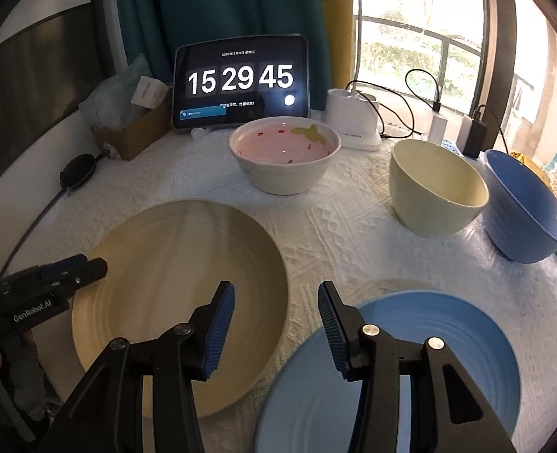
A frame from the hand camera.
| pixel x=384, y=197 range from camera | 0.25 meters. |
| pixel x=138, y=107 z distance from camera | 0.29 meters. |
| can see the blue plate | Yes. |
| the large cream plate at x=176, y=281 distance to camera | 0.18 meters. |
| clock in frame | Yes. |
